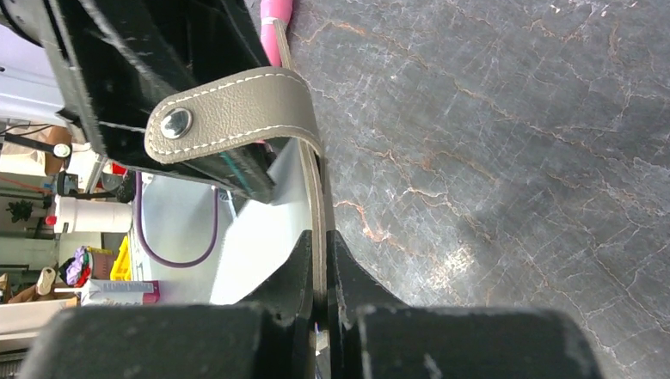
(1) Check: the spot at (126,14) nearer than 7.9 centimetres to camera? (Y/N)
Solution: N
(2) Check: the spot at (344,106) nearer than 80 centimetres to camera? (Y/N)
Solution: Y
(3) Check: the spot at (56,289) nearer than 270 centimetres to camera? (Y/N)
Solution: N
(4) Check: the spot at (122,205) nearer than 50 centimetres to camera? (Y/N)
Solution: N
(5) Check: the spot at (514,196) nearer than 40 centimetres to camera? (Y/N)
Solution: Y
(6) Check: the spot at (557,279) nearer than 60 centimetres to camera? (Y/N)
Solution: Y
